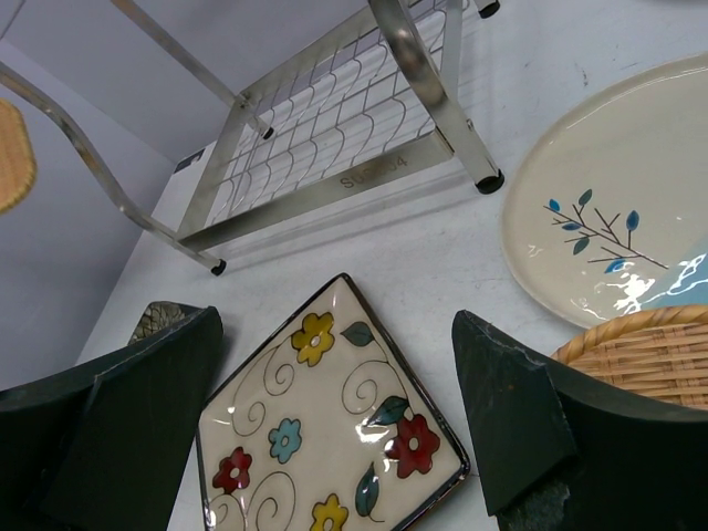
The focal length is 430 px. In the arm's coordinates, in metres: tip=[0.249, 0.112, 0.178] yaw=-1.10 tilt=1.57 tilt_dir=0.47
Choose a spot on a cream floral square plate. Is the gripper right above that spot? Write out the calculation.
Cream floral square plate: at (323, 436)
Where the gripper would land: (510, 438)
Gap right in the picture ≈ -0.140 m
Gap up in the picture ≈ 0.029 m
Picture right, in the arm's axes = (cos(yaw), sin(yaw)) = (cos(-1.10), sin(-1.10)) = (0.454, -0.891)
Picture up, in the arm's axes = (-sin(yaw), cos(yaw)) = (0.891, 0.454)
Move = gap right × picture right + gap up × picture up = -0.140 × (0.454, -0.891) + 0.029 × (0.891, 0.454) = (-0.038, 0.138) m
New position = tip + move = (0.249, 0.112) + (-0.038, 0.138) = (0.211, 0.250) m
Distance to move = √((-0.038)² + 0.138²) = 0.143 m
Lined up (within 0.02 m)? 0.143 ≥ 0.02, so no
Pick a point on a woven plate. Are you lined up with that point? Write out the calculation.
Woven plate: at (18, 157)
Where the gripper would land: (510, 438)
Gap right in the picture ≈ -0.311 m
Gap up in the picture ≈ 0.247 m
Picture right, in the arm's axes = (cos(yaw), sin(yaw)) = (cos(-1.10), sin(-1.10)) = (0.454, -0.891)
Picture up, in the arm's axes = (-sin(yaw), cos(yaw)) = (0.891, 0.454)
Move = gap right × picture right + gap up × picture up = -0.311 × (0.454, -0.891) + 0.247 × (0.891, 0.454) = (0.079, 0.389) m
New position = tip + move = (0.249, 0.112) + (0.079, 0.389) = (0.328, 0.501) m
Distance to move = √(0.079² + 0.389²) = 0.397 m
Lined up (within 0.02 m)? 0.397 ≥ 0.02, so no
